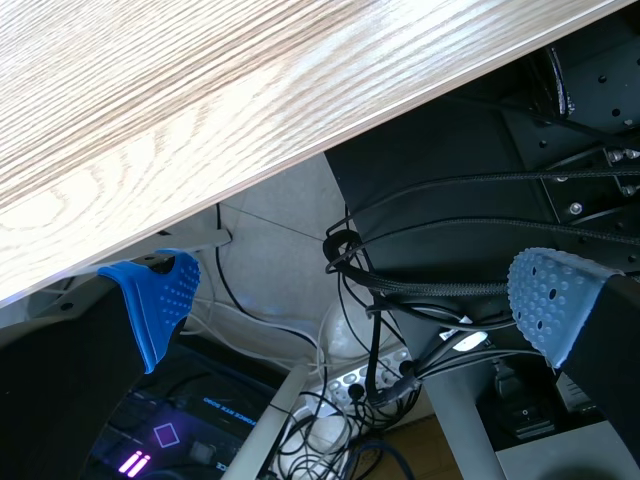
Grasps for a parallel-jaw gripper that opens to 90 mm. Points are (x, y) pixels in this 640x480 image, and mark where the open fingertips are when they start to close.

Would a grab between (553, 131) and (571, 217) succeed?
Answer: No

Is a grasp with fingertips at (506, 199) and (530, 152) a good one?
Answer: Yes

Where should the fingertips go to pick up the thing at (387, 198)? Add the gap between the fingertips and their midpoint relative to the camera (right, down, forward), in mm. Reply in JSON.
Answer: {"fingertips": [[491, 148], [511, 205]], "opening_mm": 39, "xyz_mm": [116, -46, 254]}

